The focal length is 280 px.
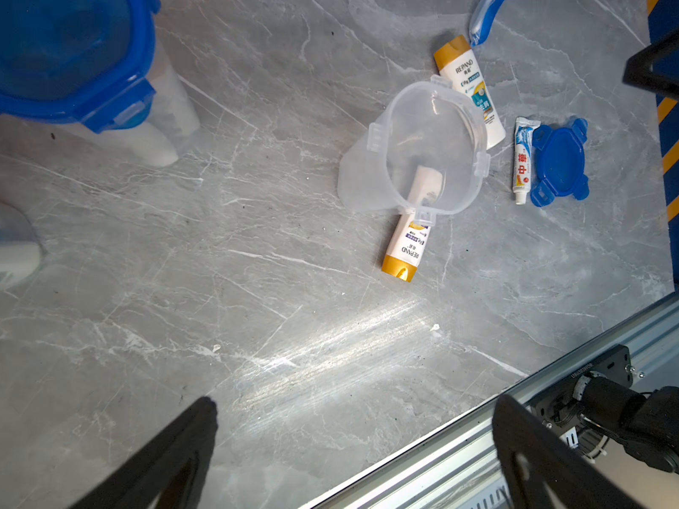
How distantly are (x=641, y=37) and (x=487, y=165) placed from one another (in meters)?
0.47

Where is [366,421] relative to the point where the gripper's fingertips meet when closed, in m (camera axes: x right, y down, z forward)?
(0.026, 0.133, 0.238)

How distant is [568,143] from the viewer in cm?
36.6

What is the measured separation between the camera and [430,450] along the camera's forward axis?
1.171 ft

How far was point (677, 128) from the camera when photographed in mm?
439

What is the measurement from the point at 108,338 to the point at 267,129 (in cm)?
22.9

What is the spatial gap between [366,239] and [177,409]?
243mm

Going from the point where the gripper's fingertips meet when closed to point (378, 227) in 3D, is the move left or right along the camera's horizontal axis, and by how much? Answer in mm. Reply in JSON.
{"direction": "right", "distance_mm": 39}

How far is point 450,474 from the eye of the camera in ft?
1.21

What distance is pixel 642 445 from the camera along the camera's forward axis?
31.5 centimetres

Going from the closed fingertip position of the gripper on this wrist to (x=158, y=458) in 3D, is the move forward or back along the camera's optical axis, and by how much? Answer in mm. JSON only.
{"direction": "back", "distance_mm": 25}

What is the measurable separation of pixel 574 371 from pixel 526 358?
9.4 cm

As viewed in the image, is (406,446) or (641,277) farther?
(641,277)

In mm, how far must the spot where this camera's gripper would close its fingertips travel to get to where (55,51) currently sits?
184

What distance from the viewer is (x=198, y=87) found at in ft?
0.88

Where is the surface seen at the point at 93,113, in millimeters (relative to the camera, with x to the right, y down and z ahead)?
(-109, -59, 133)

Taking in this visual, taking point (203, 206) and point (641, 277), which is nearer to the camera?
point (203, 206)

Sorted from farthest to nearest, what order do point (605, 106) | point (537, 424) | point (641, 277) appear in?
point (641, 277), point (605, 106), point (537, 424)

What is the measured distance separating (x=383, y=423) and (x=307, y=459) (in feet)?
0.30

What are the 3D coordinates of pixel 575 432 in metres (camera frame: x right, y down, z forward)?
(0.362, 0.254, 0.417)

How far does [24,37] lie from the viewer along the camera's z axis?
124 millimetres

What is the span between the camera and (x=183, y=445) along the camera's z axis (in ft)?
0.26

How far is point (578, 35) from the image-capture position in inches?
14.53

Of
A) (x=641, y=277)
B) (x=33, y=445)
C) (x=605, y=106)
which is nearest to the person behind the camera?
(x=33, y=445)

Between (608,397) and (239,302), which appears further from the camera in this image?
(608,397)

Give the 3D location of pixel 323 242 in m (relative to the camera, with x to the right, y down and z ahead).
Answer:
(-0.017, -0.013, 0.306)

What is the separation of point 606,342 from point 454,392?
27.6 centimetres
